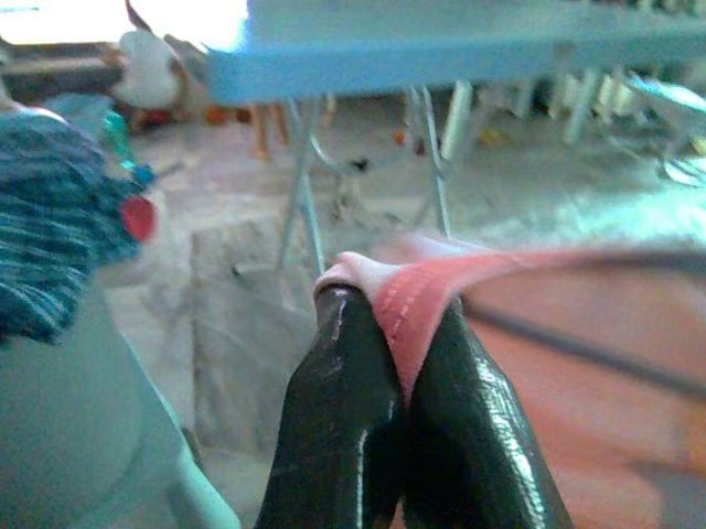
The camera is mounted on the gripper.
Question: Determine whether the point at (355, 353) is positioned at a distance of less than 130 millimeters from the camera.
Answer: Yes.

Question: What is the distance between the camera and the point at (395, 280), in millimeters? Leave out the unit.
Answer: 76

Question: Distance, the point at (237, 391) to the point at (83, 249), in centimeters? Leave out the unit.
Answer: 68.3

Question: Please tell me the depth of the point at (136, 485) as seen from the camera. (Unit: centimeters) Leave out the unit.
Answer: 53.9

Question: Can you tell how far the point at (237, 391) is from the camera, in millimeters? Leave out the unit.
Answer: 962

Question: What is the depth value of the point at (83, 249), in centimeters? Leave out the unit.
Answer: 34.5

